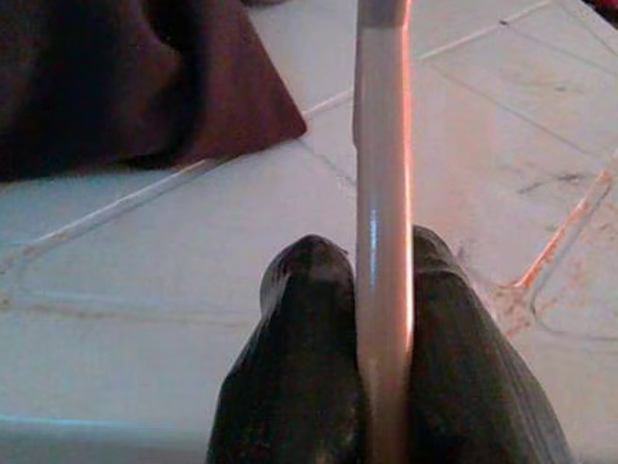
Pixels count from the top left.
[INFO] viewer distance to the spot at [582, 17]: 391 mm.
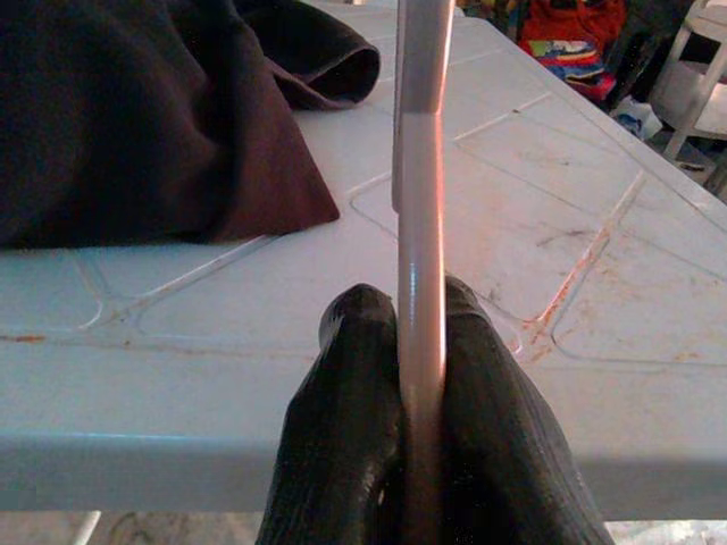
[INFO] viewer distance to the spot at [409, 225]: 71 mm.
